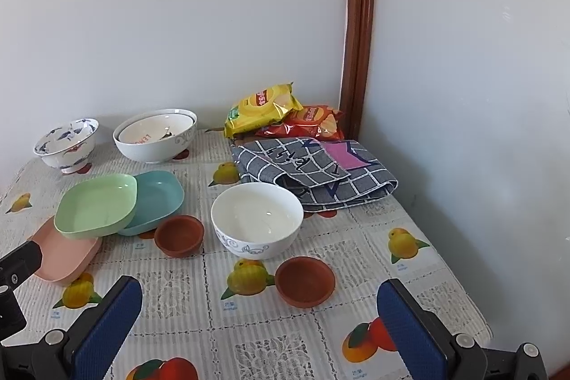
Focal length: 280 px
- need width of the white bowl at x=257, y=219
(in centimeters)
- It measures about 12.1 cm.
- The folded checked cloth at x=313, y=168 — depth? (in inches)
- Depth: 19.8 in.
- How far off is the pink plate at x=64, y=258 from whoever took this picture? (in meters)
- The pink plate at x=64, y=258 sits about 0.348 m away.
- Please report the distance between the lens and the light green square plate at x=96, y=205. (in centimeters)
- Depth: 40.5 cm.
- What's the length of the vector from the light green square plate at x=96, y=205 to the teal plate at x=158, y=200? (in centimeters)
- Looks like 11.3 cm.
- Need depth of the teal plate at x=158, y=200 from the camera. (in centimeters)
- Approximately 46.8 cm.
